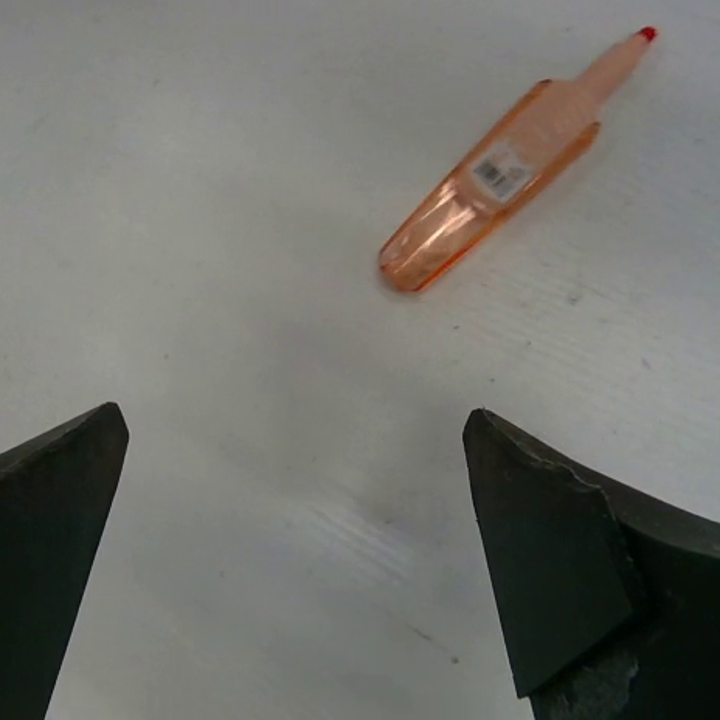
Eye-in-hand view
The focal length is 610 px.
the translucent orange highlighter @ x=551, y=126 end-to-end length: 0.117 metres
the translucent orange highlighter @ x=551, y=126 width (real): 0.026 metres
camera-to-translucent orange highlighter @ x=551, y=126 distance: 0.195 metres
